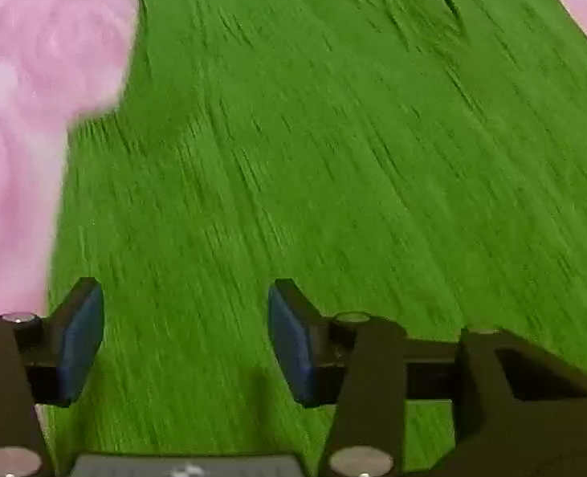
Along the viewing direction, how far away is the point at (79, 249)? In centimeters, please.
20.1 cm

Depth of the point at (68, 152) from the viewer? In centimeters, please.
22.4 cm

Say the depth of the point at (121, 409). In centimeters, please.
17.3 cm

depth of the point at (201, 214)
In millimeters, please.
220 mm

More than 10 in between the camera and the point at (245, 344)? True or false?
false

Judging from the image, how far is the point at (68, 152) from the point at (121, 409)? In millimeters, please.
108 mm

